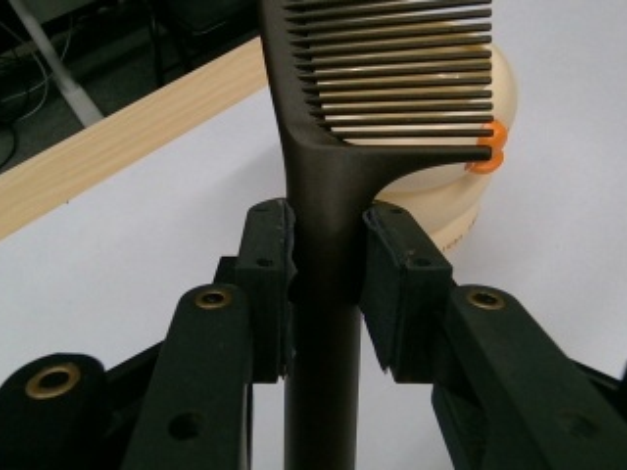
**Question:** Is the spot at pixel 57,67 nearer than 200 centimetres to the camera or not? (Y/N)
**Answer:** Y

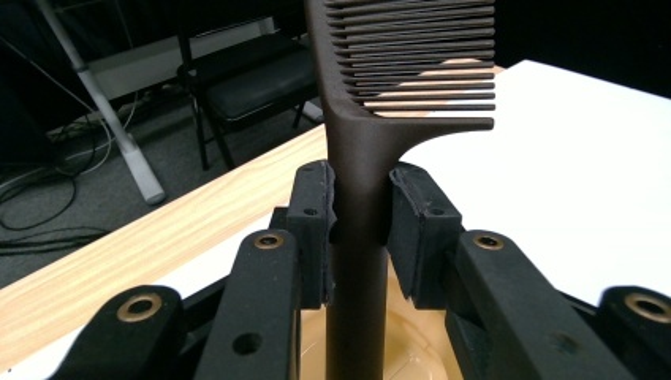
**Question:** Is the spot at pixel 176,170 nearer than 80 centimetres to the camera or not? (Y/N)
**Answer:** N

